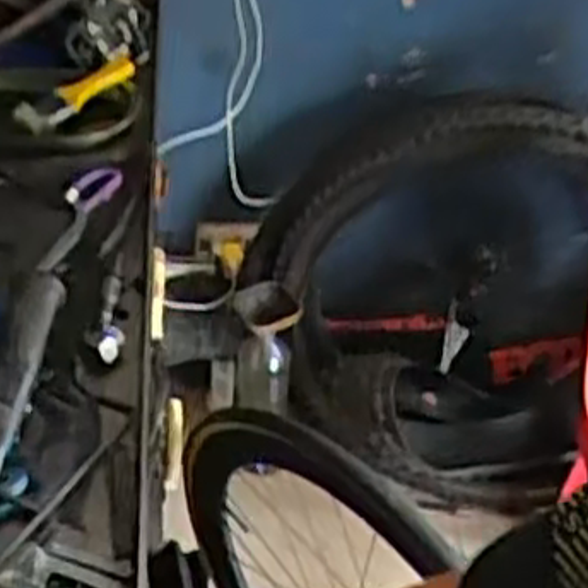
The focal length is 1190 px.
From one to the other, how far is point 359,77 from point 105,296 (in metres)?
1.091

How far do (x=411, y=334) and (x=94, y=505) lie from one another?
1.455m

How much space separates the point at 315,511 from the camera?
146.1 centimetres

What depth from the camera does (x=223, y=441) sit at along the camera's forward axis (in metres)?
1.331

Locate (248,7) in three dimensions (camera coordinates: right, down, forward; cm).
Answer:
(-6.9, -41.1, 178.5)

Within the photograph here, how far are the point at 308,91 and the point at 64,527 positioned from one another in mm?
1288

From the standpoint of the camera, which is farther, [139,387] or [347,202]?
[347,202]

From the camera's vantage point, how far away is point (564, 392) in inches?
82.69

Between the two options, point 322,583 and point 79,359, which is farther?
point 322,583

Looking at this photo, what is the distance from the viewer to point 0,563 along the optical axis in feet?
2.374

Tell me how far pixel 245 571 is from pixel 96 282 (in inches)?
24.96

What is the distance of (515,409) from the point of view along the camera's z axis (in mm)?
2085

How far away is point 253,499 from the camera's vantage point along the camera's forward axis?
1.417 meters

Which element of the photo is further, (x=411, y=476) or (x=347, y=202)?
(x=411, y=476)

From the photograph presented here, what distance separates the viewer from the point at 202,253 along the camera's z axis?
2.092 m

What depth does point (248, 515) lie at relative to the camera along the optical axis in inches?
56.40

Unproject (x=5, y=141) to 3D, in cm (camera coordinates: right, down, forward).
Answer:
(-28.9, -15.2, 119.4)

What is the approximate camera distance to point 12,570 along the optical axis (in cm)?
72.3

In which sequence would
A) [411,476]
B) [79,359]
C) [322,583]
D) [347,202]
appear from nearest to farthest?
1. [79,359]
2. [322,583]
3. [347,202]
4. [411,476]

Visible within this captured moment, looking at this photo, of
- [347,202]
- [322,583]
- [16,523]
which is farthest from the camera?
[347,202]

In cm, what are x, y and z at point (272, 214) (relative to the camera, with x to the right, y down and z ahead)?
(-3.6, -12.6, 194.9)

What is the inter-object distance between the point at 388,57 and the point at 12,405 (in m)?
1.336

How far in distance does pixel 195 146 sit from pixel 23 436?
1.034 m
